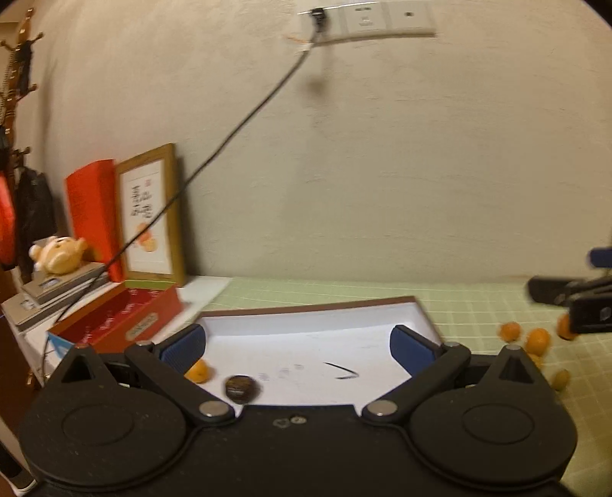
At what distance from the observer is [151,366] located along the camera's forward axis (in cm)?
7.6

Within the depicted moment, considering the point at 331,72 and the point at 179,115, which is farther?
the point at 179,115

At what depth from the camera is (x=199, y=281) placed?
2.212ft

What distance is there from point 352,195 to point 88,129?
0.93m

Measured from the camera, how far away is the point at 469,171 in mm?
445

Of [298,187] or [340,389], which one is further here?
[298,187]

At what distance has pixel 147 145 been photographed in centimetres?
65.3

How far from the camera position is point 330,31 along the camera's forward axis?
1.378ft

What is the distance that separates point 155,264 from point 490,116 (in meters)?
0.82

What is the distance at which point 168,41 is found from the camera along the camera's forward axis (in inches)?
20.59

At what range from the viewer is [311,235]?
1.946ft

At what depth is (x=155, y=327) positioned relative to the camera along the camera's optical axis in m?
0.45

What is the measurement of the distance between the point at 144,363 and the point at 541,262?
25.94 inches

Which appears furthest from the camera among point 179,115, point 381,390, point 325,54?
point 179,115

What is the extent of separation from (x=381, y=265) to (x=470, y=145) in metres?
0.30

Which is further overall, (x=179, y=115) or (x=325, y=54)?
(x=179, y=115)

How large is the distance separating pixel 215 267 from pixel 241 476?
694mm

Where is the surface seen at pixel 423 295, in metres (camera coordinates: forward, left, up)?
(0.477, -0.217, -0.064)

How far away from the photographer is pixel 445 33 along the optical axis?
0.36m

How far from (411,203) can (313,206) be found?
0.20 m

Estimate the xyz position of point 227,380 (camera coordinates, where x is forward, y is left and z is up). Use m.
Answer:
(0.301, 0.086, -0.140)

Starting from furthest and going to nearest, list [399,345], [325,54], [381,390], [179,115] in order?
1. [179,115]
2. [325,54]
3. [381,390]
4. [399,345]

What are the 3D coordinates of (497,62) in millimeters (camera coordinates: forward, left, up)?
(342, -368, 373)
